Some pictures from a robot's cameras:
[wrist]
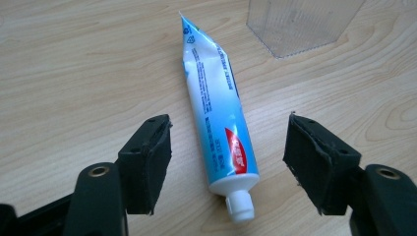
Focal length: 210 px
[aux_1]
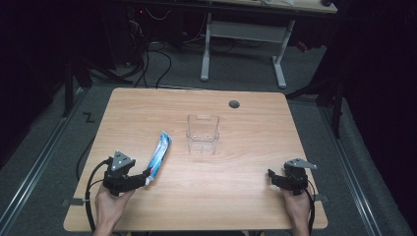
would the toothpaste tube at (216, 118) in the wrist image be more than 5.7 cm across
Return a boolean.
false
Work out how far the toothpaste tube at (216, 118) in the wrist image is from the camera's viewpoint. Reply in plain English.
Looks like 16.8 cm.
